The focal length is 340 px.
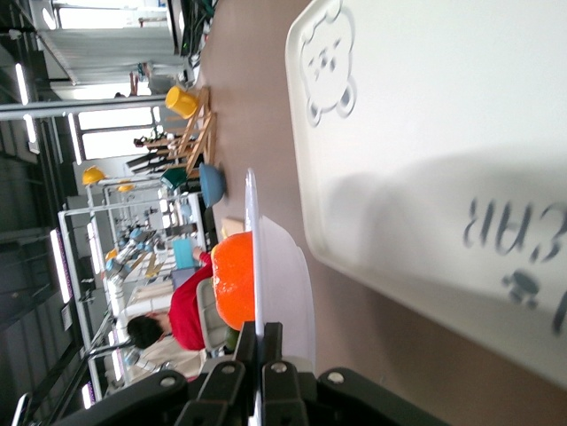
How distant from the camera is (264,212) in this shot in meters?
0.66

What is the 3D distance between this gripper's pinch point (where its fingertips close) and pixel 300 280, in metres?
0.05

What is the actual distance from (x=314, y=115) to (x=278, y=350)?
0.30 meters

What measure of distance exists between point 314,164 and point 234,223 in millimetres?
521

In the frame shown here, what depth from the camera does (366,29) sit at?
272 millimetres

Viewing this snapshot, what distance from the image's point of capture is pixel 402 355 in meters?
0.30

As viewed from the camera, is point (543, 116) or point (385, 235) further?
point (385, 235)

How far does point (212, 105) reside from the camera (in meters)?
1.00

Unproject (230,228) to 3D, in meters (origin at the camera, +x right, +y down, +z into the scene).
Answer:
(-0.152, 0.039, 0.953)

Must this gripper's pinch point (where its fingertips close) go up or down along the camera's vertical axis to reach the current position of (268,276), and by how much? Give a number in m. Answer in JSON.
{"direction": "up", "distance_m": 0.026}

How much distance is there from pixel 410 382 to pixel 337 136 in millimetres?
236

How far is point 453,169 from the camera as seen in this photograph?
21.4 centimetres

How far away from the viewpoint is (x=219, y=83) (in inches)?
33.93

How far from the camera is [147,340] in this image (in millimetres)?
1878

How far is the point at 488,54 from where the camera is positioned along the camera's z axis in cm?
17.9

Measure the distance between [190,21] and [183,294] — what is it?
4.726 feet

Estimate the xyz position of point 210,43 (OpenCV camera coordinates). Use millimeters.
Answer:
(-196, -446, 889)

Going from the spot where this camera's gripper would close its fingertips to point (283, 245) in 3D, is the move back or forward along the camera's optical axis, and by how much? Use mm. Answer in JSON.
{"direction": "forward", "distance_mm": 46}

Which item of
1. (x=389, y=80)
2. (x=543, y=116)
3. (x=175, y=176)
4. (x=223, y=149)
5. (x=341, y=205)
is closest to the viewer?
(x=543, y=116)

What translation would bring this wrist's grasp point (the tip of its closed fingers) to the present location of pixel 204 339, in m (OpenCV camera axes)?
(-0.457, 0.657, 1.797)

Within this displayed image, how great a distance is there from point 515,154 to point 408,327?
0.17 metres

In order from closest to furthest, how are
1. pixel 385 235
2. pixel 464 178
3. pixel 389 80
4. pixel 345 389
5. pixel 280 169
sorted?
pixel 345 389
pixel 464 178
pixel 389 80
pixel 385 235
pixel 280 169

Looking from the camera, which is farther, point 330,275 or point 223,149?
point 223,149

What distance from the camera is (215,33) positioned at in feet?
2.67

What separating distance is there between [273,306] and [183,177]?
41.48 inches

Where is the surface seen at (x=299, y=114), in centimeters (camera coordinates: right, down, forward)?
(1.6, -12.0, 41.1)
